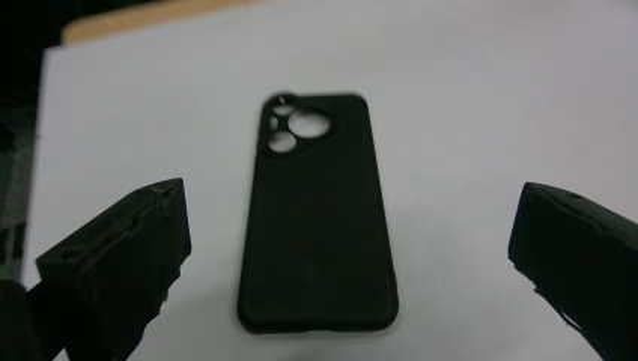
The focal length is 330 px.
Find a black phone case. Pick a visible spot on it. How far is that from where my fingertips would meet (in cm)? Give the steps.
Where the fingertips would meet: at (348, 199), depth ≈ 11.2 cm
Black phone case: at (316, 218), depth ≈ 17.8 cm
Forward = object depth − fingertip depth = 17.8 − 11.2 = 6.6 cm
Right of the fingertips ≈ -1.1 cm
Down from the fingertips ≈ 1.4 cm
Straight-line distance = √(forward² + right² + down²) = √(6.6² + (-1.1)² + 1.4²) = 6.8 cm
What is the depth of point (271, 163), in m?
0.204
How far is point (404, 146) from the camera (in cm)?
21.9
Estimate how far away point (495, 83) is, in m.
0.255
